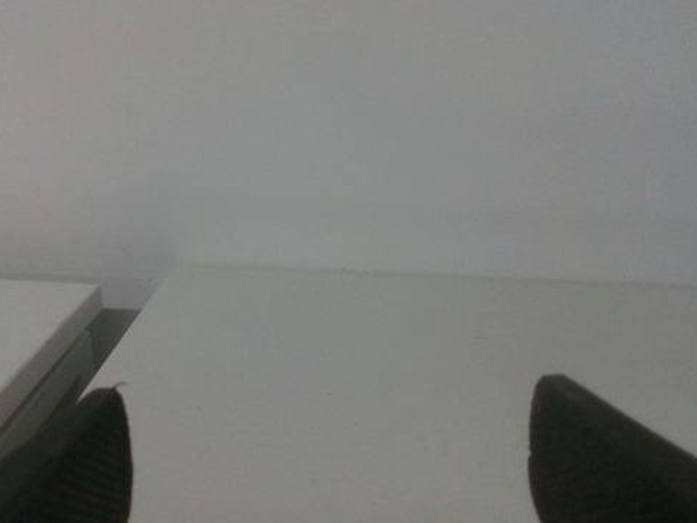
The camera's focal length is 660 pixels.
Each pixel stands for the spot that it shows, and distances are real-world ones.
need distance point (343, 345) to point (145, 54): Roughly 31.3 cm.
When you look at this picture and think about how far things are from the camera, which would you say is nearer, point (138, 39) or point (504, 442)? Closer: point (504, 442)
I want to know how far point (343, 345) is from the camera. 52.4 cm or so.
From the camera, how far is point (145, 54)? Maybe 58.2 cm.
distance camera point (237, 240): The depth is 65.4 cm.
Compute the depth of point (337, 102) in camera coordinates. Estimated at 59.1 cm.
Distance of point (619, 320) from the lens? I'd say 56.9 cm.
